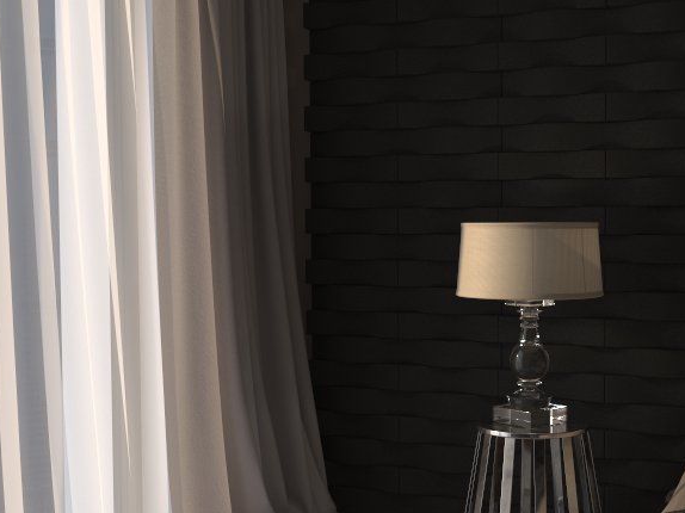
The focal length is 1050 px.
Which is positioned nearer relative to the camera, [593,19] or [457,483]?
[593,19]

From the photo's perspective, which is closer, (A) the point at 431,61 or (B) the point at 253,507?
(B) the point at 253,507

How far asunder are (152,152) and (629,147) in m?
1.63

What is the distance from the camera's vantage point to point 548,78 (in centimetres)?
369

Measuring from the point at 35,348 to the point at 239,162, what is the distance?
125cm

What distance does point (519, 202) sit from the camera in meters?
3.79

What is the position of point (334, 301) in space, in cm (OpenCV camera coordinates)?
(-3, 17, 413)

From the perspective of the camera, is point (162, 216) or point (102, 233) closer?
point (102, 233)

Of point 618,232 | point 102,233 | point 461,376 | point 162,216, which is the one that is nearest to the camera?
point 102,233

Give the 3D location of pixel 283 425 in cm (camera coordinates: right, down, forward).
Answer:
(-21, 62, 391)

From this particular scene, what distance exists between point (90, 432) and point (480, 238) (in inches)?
48.6

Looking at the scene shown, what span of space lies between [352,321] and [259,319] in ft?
1.27

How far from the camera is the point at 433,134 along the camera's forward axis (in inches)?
154

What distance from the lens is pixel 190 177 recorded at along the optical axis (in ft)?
11.3

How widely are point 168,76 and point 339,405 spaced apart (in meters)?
1.48

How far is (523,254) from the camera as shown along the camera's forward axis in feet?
10.0

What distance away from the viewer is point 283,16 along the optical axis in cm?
419

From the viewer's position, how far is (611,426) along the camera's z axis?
367 centimetres

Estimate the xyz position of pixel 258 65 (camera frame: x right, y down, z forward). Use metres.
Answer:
(-0.30, -0.70, 3.92)

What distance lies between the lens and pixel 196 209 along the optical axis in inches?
136

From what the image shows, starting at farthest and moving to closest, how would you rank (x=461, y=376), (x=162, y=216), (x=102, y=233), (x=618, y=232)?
(x=461, y=376)
(x=618, y=232)
(x=162, y=216)
(x=102, y=233)

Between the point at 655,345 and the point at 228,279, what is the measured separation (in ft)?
4.87

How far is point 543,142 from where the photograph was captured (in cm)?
371
